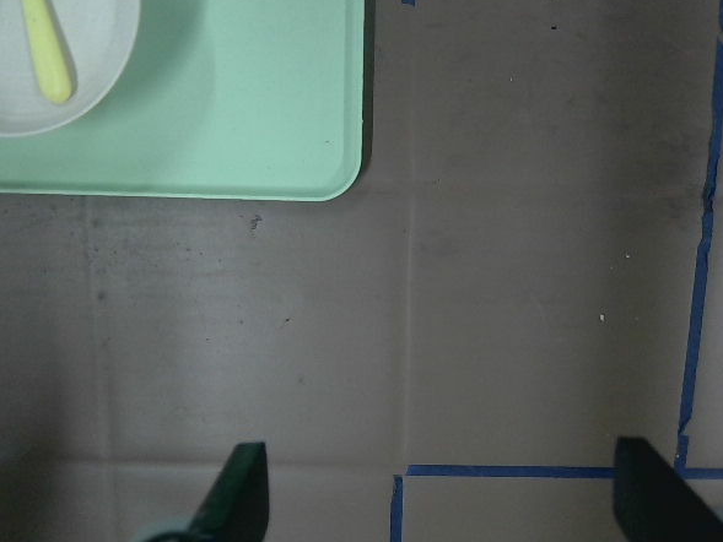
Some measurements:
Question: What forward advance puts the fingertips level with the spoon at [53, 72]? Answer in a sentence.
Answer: Along the tool axis, the spoon at [53, 72] sits beyond the tool tip by 272 mm.

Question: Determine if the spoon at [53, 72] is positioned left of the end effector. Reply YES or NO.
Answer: YES

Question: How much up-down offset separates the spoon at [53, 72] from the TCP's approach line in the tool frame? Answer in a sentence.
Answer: The up/down offset of the spoon at [53, 72] from the tool axis, in the gripper frame, is 160 mm up.

